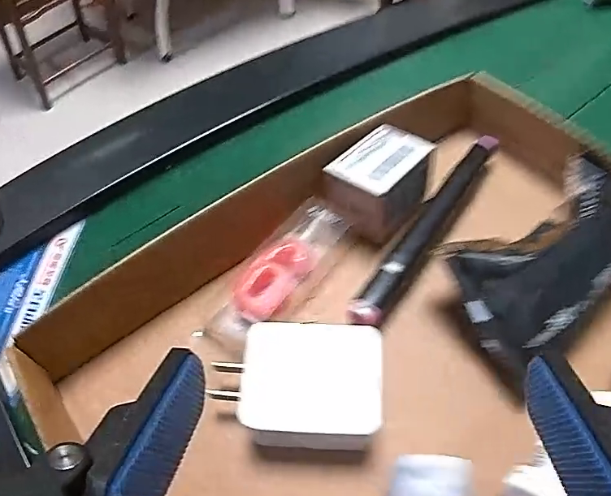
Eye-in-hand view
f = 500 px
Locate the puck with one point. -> not in frame
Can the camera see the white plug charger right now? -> yes
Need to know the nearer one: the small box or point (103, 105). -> small box
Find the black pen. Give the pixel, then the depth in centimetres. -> (429, 220), 23 cm
